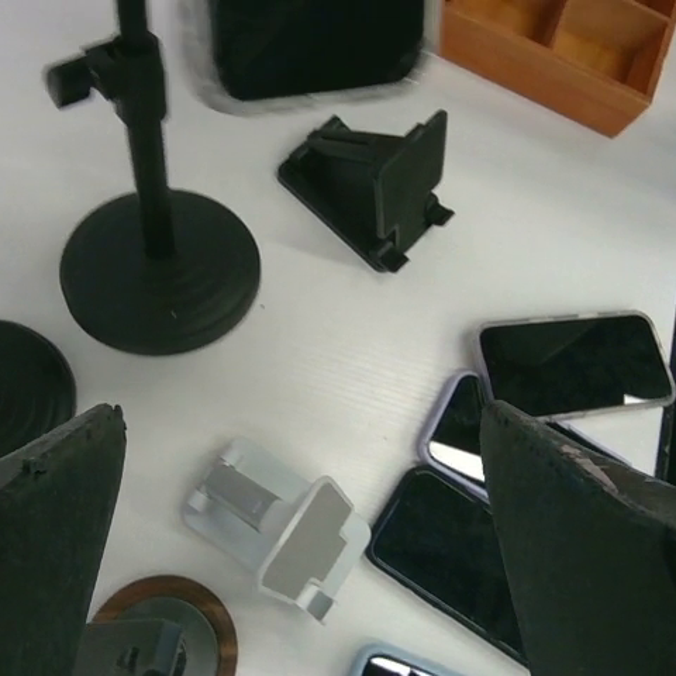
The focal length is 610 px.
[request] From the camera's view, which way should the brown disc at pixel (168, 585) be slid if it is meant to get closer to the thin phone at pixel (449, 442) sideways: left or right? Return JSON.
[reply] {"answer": "right"}
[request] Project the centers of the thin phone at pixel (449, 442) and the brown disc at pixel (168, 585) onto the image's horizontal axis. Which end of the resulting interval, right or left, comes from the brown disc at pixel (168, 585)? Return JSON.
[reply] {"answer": "left"}
